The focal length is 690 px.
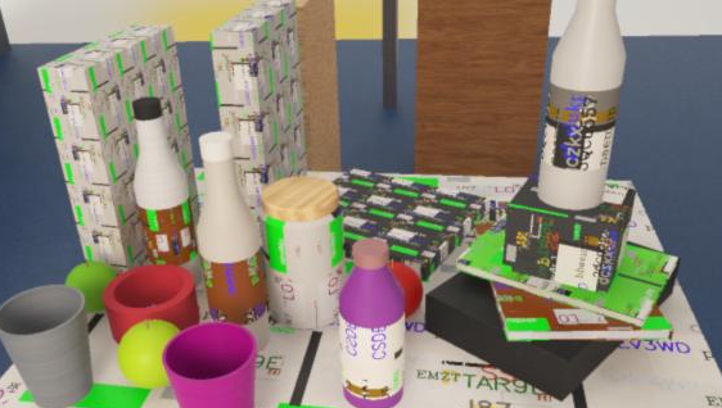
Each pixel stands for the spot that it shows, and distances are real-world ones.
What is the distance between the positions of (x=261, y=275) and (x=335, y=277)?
0.084 metres

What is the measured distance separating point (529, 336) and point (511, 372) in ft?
0.157

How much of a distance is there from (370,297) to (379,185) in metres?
0.440

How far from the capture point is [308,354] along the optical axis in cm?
70.0

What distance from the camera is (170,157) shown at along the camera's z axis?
2.443ft

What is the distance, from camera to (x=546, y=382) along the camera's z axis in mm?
641

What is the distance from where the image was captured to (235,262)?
2.119 feet

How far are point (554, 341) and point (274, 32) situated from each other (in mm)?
508

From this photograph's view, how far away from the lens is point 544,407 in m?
0.632

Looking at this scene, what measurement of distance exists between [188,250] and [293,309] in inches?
6.21

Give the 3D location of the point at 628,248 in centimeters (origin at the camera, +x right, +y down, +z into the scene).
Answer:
(27.9, 4.7, 74.5)

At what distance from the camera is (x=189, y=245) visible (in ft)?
2.580

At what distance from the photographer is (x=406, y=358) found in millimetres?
693

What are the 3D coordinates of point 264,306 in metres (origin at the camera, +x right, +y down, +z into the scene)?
(-0.099, 0.105, 0.694)

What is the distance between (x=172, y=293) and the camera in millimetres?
775

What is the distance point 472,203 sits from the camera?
94.5cm

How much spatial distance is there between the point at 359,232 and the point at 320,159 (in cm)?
170.3

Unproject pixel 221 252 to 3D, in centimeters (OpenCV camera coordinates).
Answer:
(-13.2, 4.6, 63.9)
